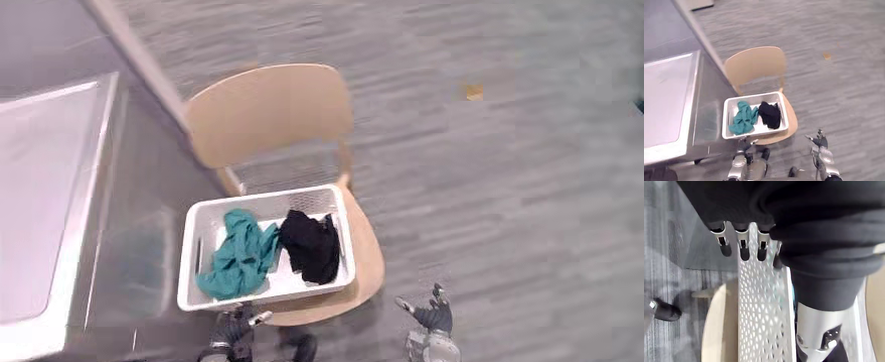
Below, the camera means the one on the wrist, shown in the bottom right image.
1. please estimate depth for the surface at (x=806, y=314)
8.3 centimeters
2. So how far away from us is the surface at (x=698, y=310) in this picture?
55.4 centimeters
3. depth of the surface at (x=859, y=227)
4.3 centimeters
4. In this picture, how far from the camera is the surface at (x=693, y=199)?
6.4 centimeters
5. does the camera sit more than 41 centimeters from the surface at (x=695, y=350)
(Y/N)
Y
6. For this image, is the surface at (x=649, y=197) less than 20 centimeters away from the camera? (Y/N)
N
